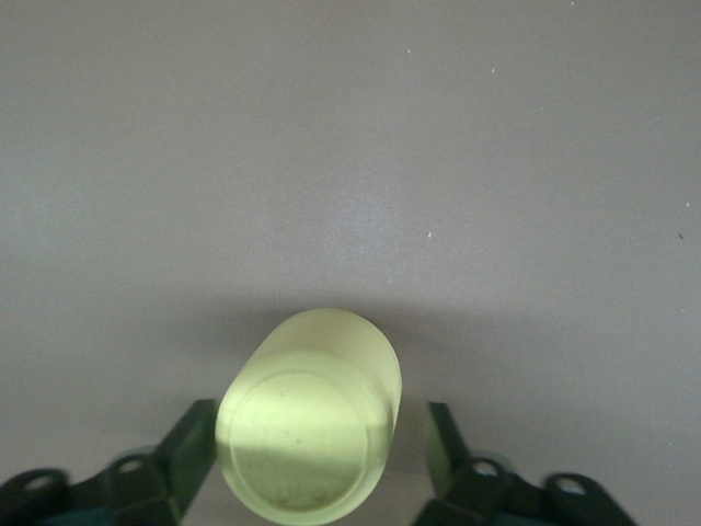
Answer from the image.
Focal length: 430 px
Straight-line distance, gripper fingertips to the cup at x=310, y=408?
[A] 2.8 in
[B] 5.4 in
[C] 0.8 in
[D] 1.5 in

D

